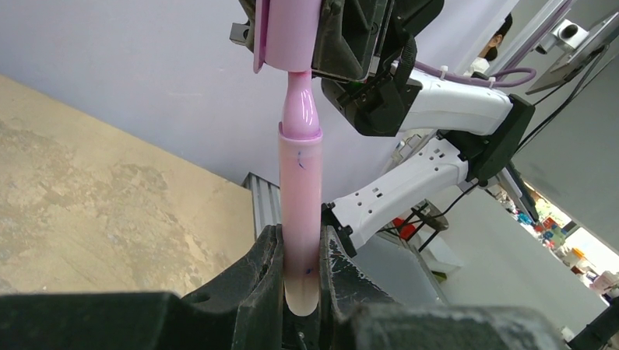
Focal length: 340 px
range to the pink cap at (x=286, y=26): 92 mm
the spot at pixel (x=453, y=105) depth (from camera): 360 mm
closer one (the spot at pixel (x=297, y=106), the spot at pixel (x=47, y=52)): the spot at pixel (x=297, y=106)
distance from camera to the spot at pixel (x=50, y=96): 572 mm
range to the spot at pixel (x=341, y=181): 799 mm
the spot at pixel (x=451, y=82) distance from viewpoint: 370 mm
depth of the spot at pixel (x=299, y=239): 122 mm
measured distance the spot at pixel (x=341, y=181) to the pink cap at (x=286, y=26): 714 mm
